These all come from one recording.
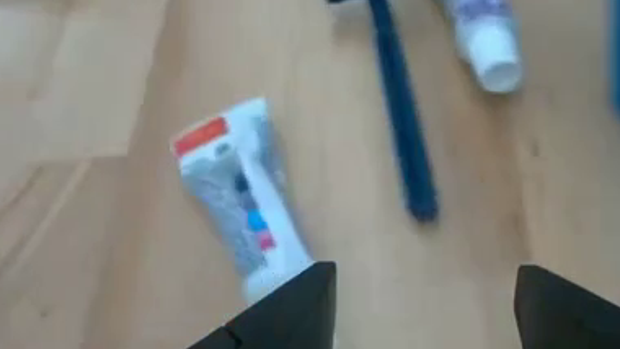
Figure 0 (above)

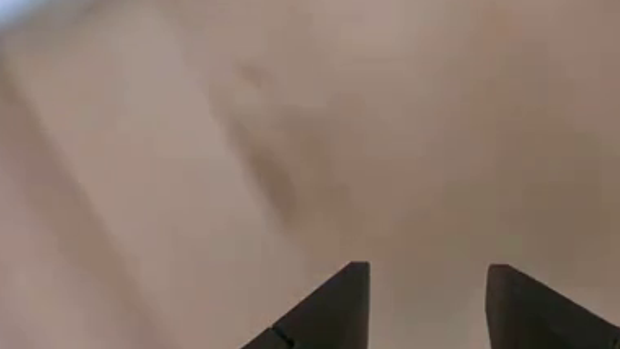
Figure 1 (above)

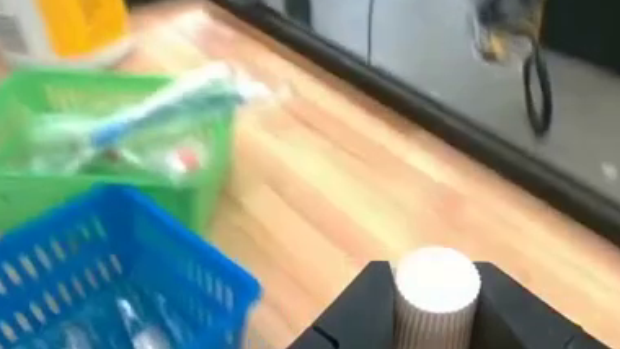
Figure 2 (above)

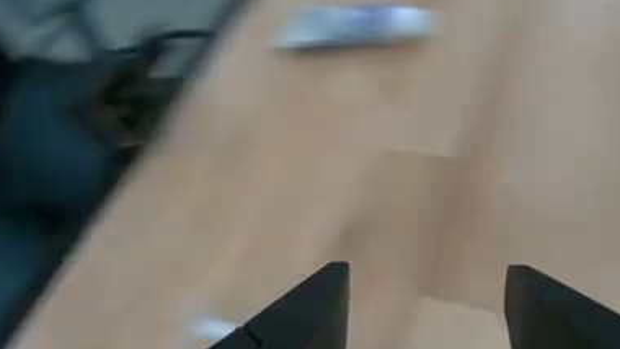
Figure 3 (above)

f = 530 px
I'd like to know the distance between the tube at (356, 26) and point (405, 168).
around 11.0cm
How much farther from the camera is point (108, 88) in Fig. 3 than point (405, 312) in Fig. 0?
17.9cm
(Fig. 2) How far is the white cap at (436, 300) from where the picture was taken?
around 8.8cm
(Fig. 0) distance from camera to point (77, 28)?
around 25.9cm
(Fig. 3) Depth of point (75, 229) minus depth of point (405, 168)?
around 5.6cm
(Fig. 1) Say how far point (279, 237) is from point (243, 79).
around 3.8cm
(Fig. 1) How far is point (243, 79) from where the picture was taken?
around 12.5cm
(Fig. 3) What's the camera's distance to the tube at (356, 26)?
around 33.5cm
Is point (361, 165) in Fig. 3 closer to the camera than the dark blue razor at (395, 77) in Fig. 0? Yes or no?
no
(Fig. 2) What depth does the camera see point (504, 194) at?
around 35.1cm
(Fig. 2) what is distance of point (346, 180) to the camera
around 36.8cm
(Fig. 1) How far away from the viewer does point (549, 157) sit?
around 10.6cm
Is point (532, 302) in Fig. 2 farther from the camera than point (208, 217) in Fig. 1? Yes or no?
no
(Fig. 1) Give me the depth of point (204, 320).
around 14.0cm
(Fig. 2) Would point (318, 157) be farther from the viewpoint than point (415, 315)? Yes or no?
yes
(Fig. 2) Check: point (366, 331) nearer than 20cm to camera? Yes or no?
yes
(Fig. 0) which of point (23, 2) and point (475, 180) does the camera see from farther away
point (23, 2)
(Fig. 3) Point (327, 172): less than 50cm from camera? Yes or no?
yes
